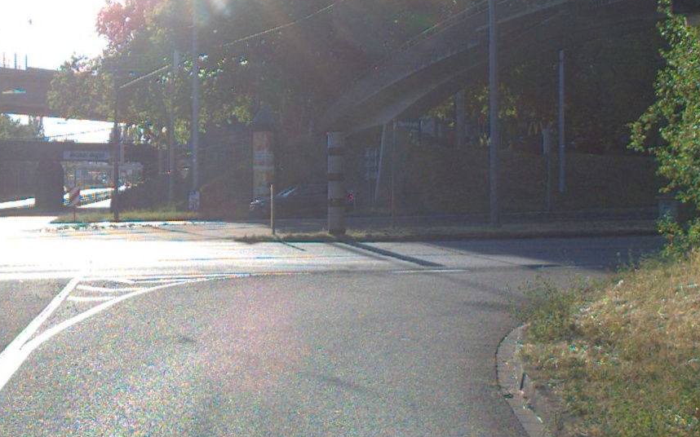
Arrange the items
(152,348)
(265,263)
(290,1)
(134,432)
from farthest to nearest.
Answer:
(290,1)
(265,263)
(152,348)
(134,432)

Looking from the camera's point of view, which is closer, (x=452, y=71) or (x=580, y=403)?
(x=580, y=403)

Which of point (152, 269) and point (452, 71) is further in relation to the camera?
point (452, 71)

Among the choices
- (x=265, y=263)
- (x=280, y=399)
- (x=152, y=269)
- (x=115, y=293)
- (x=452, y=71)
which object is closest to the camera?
(x=280, y=399)

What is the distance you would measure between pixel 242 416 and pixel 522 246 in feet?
71.0

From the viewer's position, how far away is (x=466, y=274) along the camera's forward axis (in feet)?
72.3

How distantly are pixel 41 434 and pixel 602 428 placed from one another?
3299 millimetres

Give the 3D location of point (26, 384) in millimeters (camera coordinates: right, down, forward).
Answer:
(-2426, 1191, 9732)

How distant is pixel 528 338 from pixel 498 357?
1.89ft

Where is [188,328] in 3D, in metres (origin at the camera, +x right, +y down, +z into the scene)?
(-1.69, 1.10, 13.77)

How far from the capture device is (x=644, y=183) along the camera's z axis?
78252 millimetres

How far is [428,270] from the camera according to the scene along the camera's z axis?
22950mm

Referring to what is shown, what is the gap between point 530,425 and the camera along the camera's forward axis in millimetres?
8739

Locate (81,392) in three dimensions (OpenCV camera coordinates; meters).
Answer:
(-1.95, 1.21, 9.51)

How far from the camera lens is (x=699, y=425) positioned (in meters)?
7.86

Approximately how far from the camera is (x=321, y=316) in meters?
15.0

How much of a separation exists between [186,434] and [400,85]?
192ft

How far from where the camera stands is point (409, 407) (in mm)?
9269

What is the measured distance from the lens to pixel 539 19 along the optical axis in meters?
44.7

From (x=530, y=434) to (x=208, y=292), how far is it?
10.00 metres

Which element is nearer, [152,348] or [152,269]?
[152,348]

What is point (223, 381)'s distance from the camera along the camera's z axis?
33.1 ft

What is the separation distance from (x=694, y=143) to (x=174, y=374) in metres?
8.13
